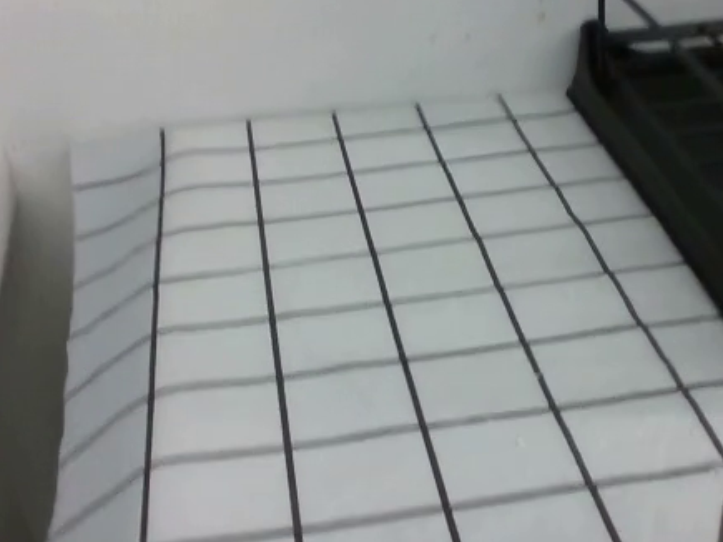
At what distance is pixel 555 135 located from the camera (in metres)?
0.712

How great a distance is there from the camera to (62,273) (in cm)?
79.1

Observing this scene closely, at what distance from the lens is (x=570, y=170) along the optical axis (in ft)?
2.189

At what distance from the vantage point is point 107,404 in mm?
491

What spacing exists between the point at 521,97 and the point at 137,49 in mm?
279

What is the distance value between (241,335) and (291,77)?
26.1cm

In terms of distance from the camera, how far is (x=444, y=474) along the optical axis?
43.9cm

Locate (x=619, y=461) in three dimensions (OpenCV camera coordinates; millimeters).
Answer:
(114, 84, 441)

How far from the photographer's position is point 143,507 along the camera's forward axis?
43.2 cm

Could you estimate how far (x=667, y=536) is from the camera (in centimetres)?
40.5

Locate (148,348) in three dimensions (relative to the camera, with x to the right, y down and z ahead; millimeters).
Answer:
(-109, 40, 525)

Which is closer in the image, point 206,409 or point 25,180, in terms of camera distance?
point 206,409

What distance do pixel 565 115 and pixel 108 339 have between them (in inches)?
14.85

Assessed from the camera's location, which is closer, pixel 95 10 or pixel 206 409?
pixel 206 409

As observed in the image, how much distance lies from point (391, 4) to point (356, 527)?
1.340ft

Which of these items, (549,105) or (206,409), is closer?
(206,409)

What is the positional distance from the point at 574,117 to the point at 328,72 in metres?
0.181

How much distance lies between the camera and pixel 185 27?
0.695 metres

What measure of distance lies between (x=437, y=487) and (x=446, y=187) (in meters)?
0.269

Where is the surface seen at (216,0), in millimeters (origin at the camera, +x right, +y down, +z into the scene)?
(-95, -179, 687)

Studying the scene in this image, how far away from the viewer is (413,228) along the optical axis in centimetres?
61.5
